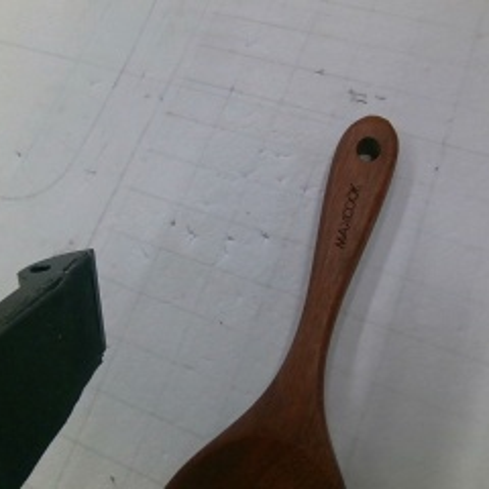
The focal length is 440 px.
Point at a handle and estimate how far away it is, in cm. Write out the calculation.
Position in the image: (365, 151)
Edge pixels: (298, 381), (378, 116)
Apparent size = √((378 − 298)² + (381 − 116)²) = 277 px
Physical size ≈ 10.6 cm
Depth = focal length × physical size ÷ apparent size = 440 × 10.6 ÷ 277 = 16.8 cm
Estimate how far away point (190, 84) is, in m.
0.204
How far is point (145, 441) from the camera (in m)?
0.159
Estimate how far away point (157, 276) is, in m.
0.177
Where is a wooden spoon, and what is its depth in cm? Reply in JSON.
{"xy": [269, 453], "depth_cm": 14.2}
